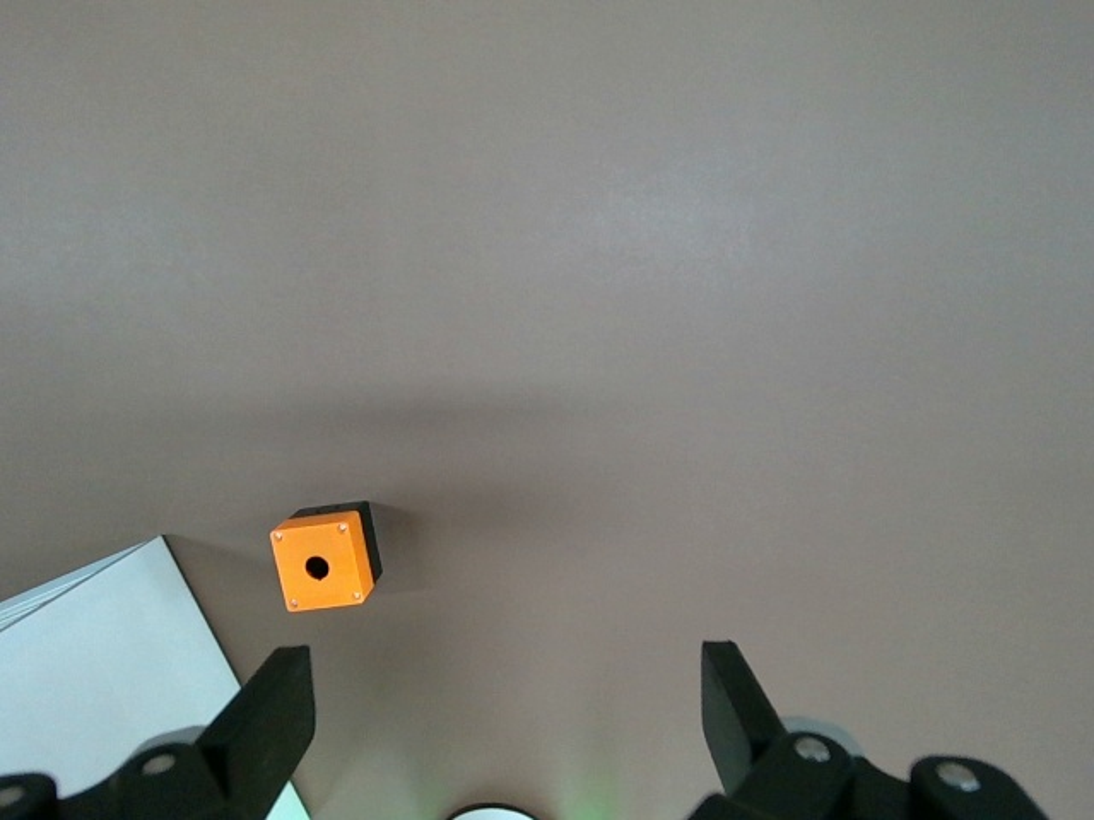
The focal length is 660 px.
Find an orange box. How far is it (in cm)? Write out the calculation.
Position in the image: (325, 547)
Edges: (277, 566), (376, 548)
Span in pixels = sqrt((376 - 277)**2 + (566 - 548)**2) = 101 px
Physical span ~ 8.8 cm
Distance from the camera = focal length * physical span / span in pixels = 660 * 8.8 / 101 = 57.5 cm
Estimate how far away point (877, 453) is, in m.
0.614
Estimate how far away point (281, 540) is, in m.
0.584
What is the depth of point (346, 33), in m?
0.561
